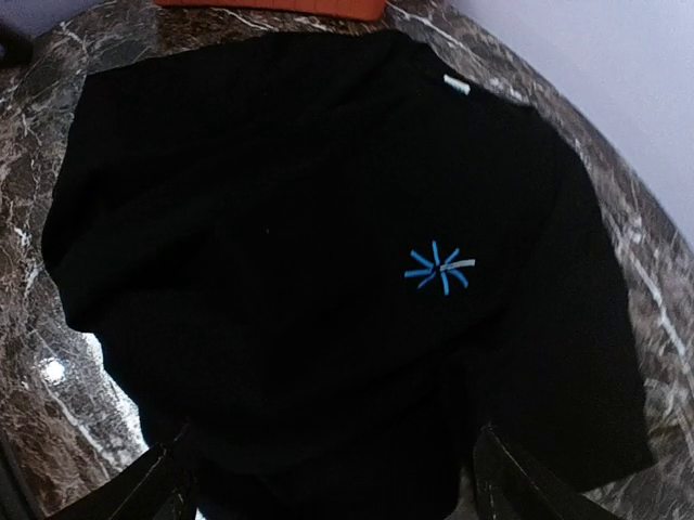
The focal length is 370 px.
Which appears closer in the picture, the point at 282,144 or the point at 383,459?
the point at 383,459

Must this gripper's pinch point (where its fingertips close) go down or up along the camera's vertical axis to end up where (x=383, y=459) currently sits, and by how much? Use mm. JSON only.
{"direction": "down", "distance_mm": 78}

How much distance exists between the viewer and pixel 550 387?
24.5cm

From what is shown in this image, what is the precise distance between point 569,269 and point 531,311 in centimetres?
6.1

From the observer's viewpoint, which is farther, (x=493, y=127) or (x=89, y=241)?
(x=493, y=127)

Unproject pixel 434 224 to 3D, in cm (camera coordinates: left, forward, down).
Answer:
(-7.7, 28.7, -2.9)

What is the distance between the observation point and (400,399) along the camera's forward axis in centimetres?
23.0

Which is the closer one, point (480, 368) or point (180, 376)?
point (180, 376)

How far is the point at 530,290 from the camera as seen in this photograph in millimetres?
270

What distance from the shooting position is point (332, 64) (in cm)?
34.5

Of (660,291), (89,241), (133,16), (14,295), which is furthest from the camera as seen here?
(133,16)

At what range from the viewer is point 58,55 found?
349mm

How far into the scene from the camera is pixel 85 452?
0.20m

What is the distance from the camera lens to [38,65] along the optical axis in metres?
0.34

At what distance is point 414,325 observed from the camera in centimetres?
25.1

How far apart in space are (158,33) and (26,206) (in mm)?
267

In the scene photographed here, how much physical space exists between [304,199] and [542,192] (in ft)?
0.71

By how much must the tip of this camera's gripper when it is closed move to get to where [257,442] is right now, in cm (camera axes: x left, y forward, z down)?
(4.8, 10.7, 5.6)

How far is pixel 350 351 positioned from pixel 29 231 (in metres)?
0.30

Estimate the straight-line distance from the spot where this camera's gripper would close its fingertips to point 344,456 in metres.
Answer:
0.14

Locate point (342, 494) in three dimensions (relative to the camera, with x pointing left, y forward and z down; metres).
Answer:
(-0.003, 0.206, 0.150)

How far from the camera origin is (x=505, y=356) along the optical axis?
9.78 inches

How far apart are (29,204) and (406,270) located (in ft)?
1.13

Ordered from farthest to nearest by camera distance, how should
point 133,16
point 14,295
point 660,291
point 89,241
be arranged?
point 133,16 → point 660,291 → point 14,295 → point 89,241

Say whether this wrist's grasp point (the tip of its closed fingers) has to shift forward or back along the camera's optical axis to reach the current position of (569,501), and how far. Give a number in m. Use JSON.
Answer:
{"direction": "back", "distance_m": 0.041}

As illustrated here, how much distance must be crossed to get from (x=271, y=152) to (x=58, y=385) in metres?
0.25

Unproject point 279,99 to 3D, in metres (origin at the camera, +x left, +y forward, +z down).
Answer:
(0.054, 0.322, -0.151)
